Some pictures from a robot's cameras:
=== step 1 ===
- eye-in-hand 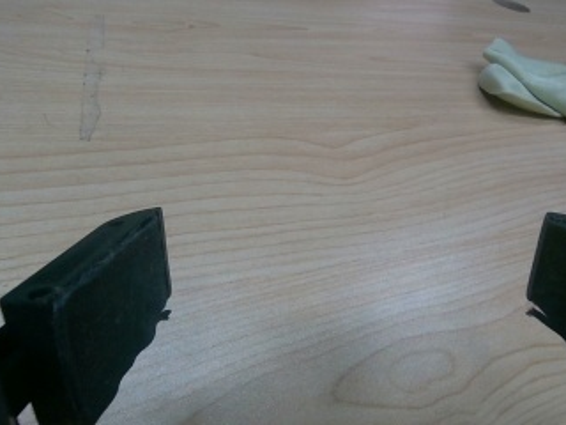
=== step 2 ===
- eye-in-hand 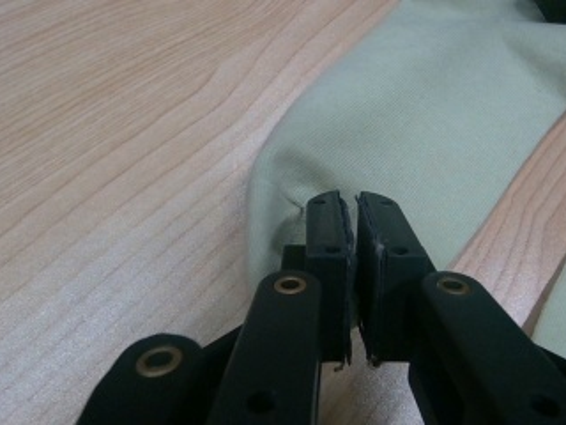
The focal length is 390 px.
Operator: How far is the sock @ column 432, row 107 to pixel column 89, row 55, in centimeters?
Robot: 12.6 cm
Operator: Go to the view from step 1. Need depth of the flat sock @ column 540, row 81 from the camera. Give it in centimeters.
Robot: 27.4 cm
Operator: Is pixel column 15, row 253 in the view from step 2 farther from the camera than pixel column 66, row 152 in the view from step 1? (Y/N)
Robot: N
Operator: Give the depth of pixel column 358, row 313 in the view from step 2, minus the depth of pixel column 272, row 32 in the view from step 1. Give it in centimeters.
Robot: -22.5 cm
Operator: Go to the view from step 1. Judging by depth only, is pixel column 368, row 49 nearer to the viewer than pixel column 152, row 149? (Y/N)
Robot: N
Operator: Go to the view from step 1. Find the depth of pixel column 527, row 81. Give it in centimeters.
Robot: 27.4 cm
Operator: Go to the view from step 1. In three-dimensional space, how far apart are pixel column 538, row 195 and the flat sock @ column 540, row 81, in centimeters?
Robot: 13.2 cm
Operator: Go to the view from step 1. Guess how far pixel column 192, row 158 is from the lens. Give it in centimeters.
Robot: 18.8 cm
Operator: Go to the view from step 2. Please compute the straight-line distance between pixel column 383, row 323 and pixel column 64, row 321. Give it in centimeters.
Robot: 8.3 cm
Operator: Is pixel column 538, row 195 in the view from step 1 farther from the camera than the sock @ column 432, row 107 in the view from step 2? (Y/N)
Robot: Y
